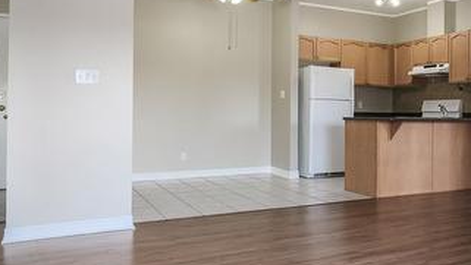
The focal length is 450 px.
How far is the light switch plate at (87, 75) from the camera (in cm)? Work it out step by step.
Edges: (74, 76), (99, 76)
True size ≈ 20.3 cm
Size in the image = 99 - 74 = 25 px
Depth = focal length × true size / size in the image = 450 × 20.3 / 25 = 365.4 cm
